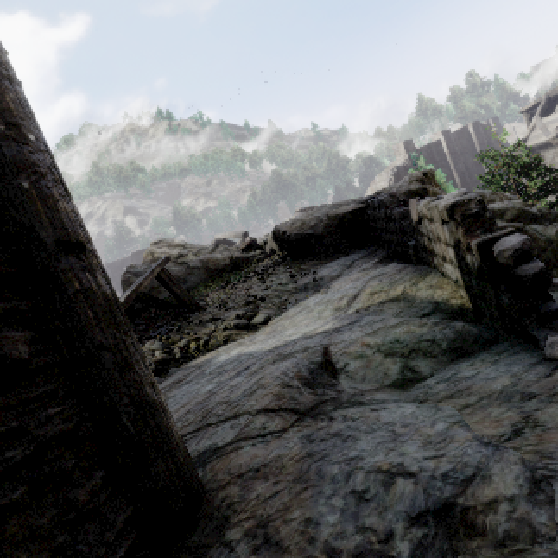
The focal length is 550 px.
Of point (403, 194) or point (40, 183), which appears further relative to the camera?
point (403, 194)

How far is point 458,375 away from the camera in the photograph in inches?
109

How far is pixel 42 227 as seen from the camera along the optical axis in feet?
6.30

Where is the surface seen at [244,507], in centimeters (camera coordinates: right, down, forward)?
(-13, 80, 210)

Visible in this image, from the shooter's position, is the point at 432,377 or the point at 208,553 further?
the point at 432,377

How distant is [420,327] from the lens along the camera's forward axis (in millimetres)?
3441

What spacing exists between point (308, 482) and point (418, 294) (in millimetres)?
2821

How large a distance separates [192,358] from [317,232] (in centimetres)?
460

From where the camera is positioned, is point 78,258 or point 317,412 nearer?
point 78,258

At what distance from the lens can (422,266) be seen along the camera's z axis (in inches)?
224

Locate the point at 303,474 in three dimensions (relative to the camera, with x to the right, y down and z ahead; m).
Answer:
(0.09, 0.71, 2.17)

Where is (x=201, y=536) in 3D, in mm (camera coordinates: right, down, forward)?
(-278, 889, 2062)

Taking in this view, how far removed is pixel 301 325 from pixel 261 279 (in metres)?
3.86

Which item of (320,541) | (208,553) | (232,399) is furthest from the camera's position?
(232,399)

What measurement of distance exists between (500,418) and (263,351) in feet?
7.85

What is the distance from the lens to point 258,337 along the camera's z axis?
17.7 feet

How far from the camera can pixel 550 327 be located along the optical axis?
272cm

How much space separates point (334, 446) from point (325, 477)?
8.5 inches

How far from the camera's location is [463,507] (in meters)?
1.65

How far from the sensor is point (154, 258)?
41.5 feet

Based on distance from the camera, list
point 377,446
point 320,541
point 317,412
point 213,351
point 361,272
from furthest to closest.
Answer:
1. point 361,272
2. point 213,351
3. point 317,412
4. point 377,446
5. point 320,541

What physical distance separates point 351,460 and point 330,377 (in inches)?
41.0

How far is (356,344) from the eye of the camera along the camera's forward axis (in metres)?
3.42
